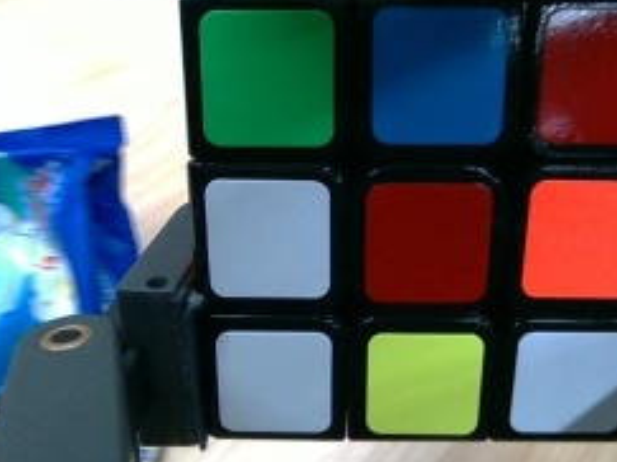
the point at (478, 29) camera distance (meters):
0.06
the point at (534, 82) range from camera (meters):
0.07
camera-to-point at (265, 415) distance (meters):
0.08
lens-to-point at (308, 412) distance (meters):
0.08
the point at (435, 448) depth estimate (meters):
0.16
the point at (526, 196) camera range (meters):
0.07
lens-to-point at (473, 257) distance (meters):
0.07
